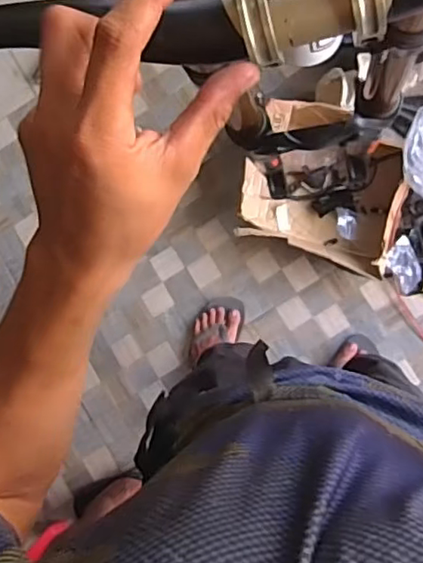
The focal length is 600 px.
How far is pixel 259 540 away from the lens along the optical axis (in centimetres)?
29.5

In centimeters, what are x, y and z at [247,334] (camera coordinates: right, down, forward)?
(8.7, 12.7, 147.2)

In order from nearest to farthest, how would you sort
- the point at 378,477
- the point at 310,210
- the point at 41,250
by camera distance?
the point at 41,250 → the point at 378,477 → the point at 310,210

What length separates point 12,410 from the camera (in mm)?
368

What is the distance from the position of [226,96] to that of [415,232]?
1.21 metres

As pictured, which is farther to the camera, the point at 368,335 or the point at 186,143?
the point at 368,335

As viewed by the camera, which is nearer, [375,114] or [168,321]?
[375,114]

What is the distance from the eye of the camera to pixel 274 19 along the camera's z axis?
0.935ft

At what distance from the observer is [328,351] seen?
1455mm

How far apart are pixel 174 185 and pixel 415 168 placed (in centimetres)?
103.4

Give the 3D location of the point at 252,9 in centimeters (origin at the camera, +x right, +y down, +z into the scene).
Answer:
(2.0, -13.2, 28.3)

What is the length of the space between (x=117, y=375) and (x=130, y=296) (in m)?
0.20

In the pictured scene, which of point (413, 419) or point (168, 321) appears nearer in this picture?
point (413, 419)

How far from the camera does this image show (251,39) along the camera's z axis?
29.0cm

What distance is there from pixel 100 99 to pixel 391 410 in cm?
45.7

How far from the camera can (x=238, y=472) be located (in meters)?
0.36

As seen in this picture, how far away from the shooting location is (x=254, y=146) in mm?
683

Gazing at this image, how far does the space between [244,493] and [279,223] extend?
1129 mm

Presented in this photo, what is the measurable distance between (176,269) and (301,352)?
0.37 m

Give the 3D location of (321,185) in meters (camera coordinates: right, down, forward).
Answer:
(0.261, -0.230, 1.411)

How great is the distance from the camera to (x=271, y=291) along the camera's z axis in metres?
1.48

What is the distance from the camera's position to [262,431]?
426 millimetres

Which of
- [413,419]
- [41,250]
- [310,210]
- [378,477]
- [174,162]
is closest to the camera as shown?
[174,162]
